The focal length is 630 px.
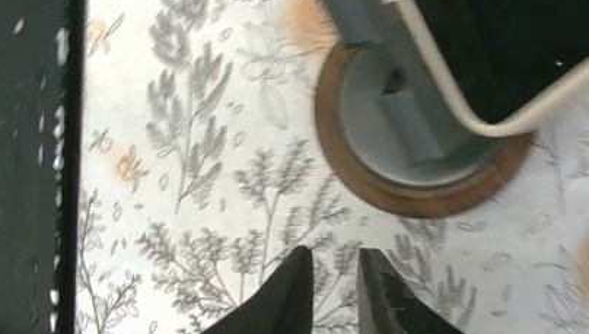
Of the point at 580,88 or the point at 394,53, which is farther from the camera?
the point at 394,53

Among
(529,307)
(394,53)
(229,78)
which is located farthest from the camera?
(229,78)

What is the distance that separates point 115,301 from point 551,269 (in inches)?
7.24

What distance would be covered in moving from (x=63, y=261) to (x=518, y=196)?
195 millimetres

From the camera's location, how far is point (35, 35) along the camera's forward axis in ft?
0.94

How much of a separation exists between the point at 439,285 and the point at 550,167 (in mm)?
70

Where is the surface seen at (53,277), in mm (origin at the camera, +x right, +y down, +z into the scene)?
(-100, 46, 269)

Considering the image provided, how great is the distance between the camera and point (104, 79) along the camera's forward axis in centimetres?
28.3

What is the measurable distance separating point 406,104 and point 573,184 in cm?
11.4

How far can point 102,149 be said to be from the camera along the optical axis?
278 millimetres

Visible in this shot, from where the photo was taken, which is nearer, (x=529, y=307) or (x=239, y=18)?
(x=529, y=307)

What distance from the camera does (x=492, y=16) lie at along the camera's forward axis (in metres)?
0.15

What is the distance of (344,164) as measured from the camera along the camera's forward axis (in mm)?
270

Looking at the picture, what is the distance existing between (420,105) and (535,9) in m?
0.05

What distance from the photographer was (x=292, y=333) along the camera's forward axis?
4.21 inches

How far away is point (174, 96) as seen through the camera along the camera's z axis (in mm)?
280

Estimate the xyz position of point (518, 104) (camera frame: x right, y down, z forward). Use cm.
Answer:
(5.4, -1.5, 15.0)

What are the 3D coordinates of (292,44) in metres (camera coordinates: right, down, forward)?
(0.000, -0.054, 0.281)

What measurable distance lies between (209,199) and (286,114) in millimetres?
49

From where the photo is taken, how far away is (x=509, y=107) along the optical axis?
0.15 metres

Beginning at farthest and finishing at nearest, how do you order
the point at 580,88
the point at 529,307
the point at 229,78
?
the point at 229,78 > the point at 529,307 > the point at 580,88

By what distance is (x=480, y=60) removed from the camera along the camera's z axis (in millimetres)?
156

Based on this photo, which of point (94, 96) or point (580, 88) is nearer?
point (580, 88)
